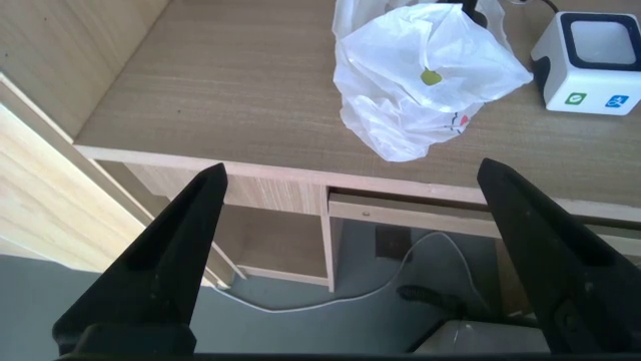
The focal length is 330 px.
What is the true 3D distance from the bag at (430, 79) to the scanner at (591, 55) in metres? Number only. 0.216
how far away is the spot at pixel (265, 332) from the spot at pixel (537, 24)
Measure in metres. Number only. 0.919
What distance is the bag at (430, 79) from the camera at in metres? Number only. 0.305
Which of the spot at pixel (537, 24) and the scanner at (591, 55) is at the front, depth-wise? scanner at (591, 55)
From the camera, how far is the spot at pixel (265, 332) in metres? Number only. 0.913
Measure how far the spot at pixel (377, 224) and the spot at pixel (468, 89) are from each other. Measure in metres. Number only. 0.789
